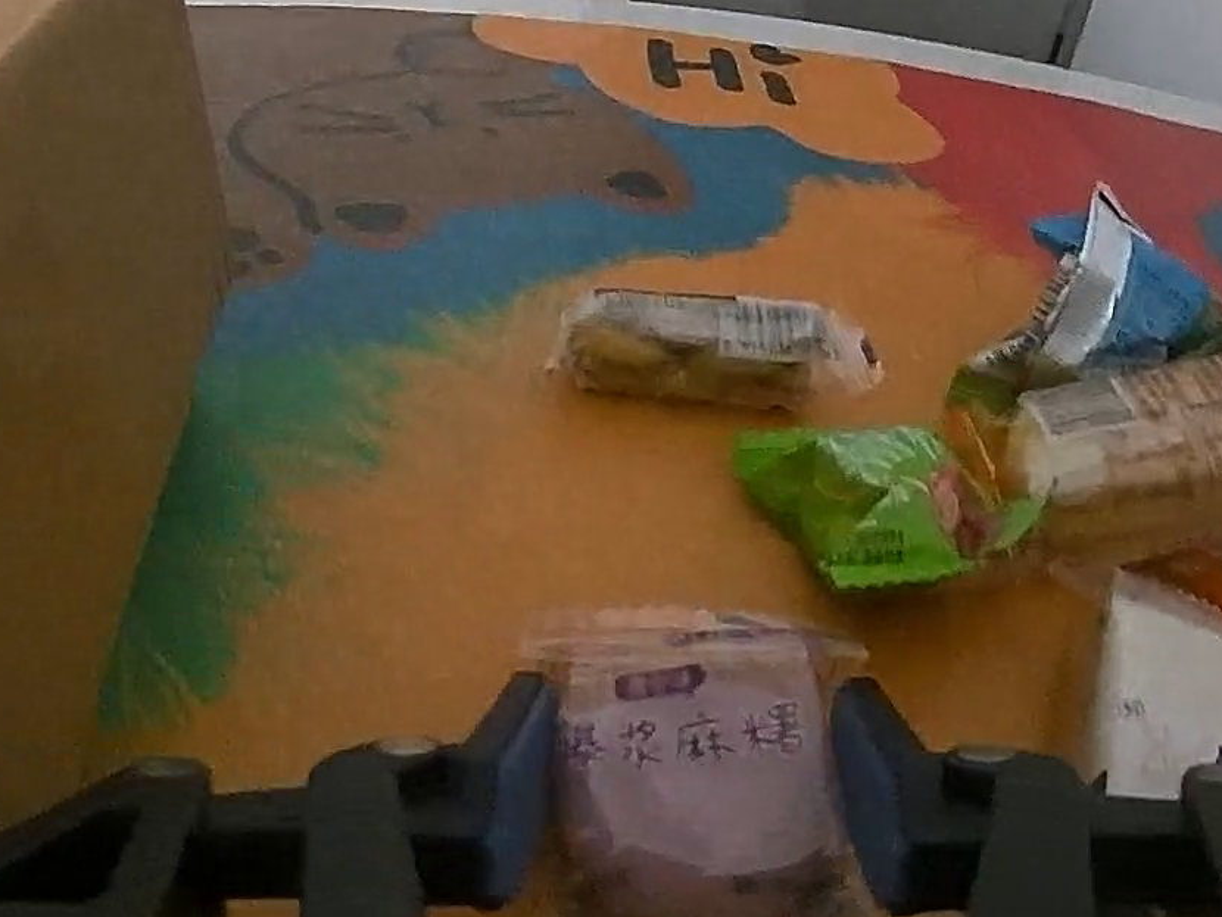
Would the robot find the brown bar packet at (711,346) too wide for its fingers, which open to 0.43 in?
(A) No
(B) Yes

(B)

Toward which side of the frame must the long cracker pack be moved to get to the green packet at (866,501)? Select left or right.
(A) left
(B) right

(A)

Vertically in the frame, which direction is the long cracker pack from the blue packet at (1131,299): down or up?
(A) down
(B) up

(A)

